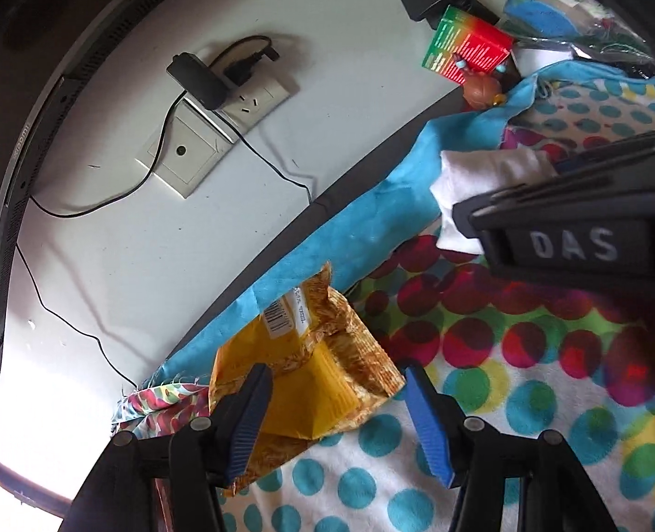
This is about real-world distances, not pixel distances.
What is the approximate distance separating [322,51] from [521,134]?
22.9 centimetres

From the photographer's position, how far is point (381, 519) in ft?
0.304

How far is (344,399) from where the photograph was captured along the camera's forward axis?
12.9cm

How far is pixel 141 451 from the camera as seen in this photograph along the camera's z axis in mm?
58

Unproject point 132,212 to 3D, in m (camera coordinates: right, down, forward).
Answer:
(-0.239, -0.071, 0.283)

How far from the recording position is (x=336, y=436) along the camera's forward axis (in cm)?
13.8

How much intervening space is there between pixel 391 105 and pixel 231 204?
0.765ft

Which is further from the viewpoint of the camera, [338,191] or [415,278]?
[338,191]

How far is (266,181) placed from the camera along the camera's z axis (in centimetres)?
32.1

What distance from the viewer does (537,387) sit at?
0.293 feet

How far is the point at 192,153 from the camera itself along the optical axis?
27.0 centimetres

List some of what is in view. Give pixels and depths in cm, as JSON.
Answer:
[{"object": "crumpled yellow padded mailer envelope", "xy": [305, 380], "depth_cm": 15.2}, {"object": "white barcode label", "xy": [282, 315], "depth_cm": 18.3}]

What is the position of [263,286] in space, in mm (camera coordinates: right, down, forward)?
(-64, 20, 278)

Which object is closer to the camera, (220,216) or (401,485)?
(401,485)

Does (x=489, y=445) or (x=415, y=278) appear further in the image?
(x=415, y=278)

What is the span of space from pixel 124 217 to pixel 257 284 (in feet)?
0.652

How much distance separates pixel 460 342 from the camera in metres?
0.129

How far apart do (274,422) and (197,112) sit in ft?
0.982
